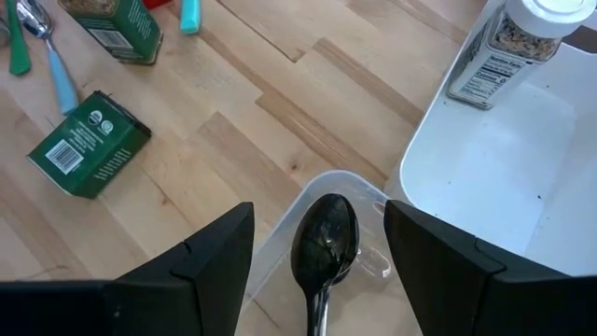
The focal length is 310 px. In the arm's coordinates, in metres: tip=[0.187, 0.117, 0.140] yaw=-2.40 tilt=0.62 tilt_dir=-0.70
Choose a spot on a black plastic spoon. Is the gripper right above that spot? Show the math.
Black plastic spoon: pixel (325, 240)
Spot straight below the gripper: (326, 230)
Error right in the picture ~ 0.000 m
Error up in the picture ~ -0.006 m
Picture right, in the arm's axes = (cos(yaw), sin(yaw)) = (cos(-2.40), sin(-2.40)) = (-0.737, -0.675)
Picture up, in the arm's axes = (-sin(yaw), cos(yaw)) = (0.675, -0.737)
Move = error right * picture right + error up * picture up = 0.000 * (-0.737, -0.675) + (-0.006) * (0.675, -0.737) = (-0.004, 0.004) m
Target = tip + move = (0.187, 0.117) + (-0.004, 0.004) = (0.183, 0.121) m
Distance to move = sqrt((-0.004)**2 + 0.004**2) = 0.006 m
Lined up (within 0.02 m)? 0.006 < 0.02, so yes
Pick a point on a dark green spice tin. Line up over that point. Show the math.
Dark green spice tin: pixel (89, 145)
Spot straight below the gripper: (326, 230)
Error right in the picture ~ -0.200 m
Error up in the picture ~ 0.072 m
Picture right, in the arm's axes = (cos(yaw), sin(yaw)) = (cos(-2.40), sin(-2.40)) = (-0.737, -0.675)
Picture up, in the arm's axes = (-sin(yaw), cos(yaw)) = (0.675, -0.737)
Move = error right * picture right + error up * picture up = -0.200 * (-0.737, -0.675) + 0.072 * (0.675, -0.737) = (0.196, 0.082) m
Target = tip + move = (0.187, 0.117) + (0.196, 0.082) = (0.383, 0.199) m
Distance to move = sqrt(0.196**2 + 0.082**2) = 0.212 m
Already lined up (within 0.02 m)? 0.212 >= 0.02, so no
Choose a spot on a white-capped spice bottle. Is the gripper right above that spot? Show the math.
White-capped spice bottle: pixel (508, 42)
Spot straight below the gripper: (326, 230)
Error right in the picture ~ 0.125 m
Error up in the picture ~ 0.123 m
Picture right, in the arm's axes = (cos(yaw), sin(yaw)) = (cos(-2.40), sin(-2.40)) = (-0.737, -0.675)
Picture up, in the arm's axes = (-sin(yaw), cos(yaw)) = (0.675, -0.737)
Move = error right * picture right + error up * picture up = 0.125 * (-0.737, -0.675) + 0.123 * (0.675, -0.737) = (-0.009, -0.175) m
Target = tip + move = (0.187, 0.117) + (-0.009, -0.175) = (0.178, -0.058) m
Distance to move = sqrt((-0.009)**2 + (-0.175)**2) = 0.175 m
Lined up (within 0.02 m)? 0.175 >= 0.02, so no
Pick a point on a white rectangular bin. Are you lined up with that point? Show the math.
White rectangular bin: pixel (522, 177)
Spot straight below the gripper: (326, 230)
Error right in the picture ~ 0.171 m
Error up in the picture ~ 0.048 m
Picture right, in the arm's axes = (cos(yaw), sin(yaw)) = (cos(-2.40), sin(-2.40)) = (-0.737, -0.675)
Picture up, in the arm's axes = (-sin(yaw), cos(yaw)) = (0.675, -0.737)
Move = error right * picture right + error up * picture up = 0.171 * (-0.737, -0.675) + 0.048 * (0.675, -0.737) = (-0.094, -0.151) m
Target = tip + move = (0.187, 0.117) + (-0.094, -0.151) = (0.093, -0.034) m
Distance to move = sqrt((-0.094)**2 + (-0.151)**2) = 0.178 m
Lined up (within 0.02 m)? 0.178 >= 0.02, so no
